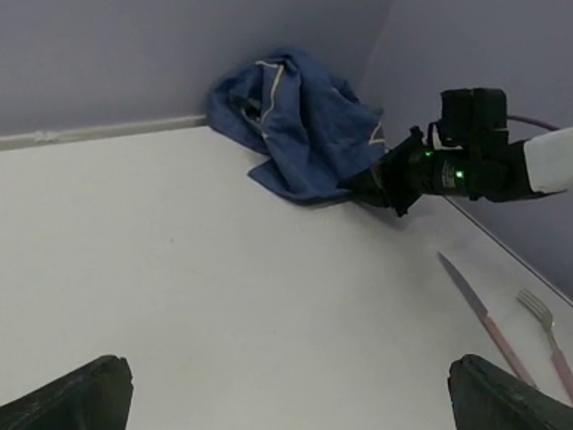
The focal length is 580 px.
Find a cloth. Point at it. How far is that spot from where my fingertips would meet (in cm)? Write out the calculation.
Where the fingertips would meet: at (289, 360), depth ≈ 14.9 cm
Cloth: at (286, 109), depth ≈ 78.5 cm
Ahead = object depth - fingertip depth = 78.5 - 14.9 = 63.6 cm
Right of the fingertips ≈ -2.9 cm
Down from the fingertips ≈ -27.0 cm
Distance = √(ahead² + right² + down²) = √(63.6² + (-2.9)² + (-27.0)²) = 69.2 cm
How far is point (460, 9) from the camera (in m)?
0.85
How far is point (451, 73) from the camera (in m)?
0.90
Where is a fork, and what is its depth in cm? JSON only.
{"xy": [524, 296], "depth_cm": 77.2}
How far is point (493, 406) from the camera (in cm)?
11.7
